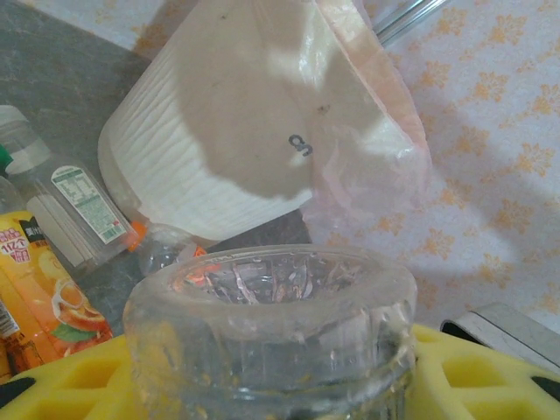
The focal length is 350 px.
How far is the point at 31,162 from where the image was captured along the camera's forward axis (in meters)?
0.293

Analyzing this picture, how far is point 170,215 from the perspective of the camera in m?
0.374

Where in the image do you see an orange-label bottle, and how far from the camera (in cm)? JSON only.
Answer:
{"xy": [38, 289], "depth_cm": 24.6}

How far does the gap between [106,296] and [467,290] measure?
21.75 inches

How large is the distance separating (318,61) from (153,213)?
242mm

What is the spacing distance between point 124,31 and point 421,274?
62.8 cm

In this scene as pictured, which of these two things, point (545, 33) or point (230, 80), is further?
point (545, 33)

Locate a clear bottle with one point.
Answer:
[270, 306]

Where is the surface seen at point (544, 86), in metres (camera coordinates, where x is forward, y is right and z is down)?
(0.528, 0.416, -0.193)

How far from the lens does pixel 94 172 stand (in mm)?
390

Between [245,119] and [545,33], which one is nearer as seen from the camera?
[245,119]

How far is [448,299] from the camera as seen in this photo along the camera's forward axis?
0.597 meters

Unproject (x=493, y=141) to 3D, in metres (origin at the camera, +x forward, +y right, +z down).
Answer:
(0.565, 0.361, -0.115)

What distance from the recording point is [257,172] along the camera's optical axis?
30.6 cm

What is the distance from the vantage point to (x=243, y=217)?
35.3 cm

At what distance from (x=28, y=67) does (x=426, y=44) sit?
627 millimetres

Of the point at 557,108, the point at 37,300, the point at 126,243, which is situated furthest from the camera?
the point at 557,108

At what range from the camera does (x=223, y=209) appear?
0.348m

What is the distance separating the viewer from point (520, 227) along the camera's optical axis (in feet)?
1.773
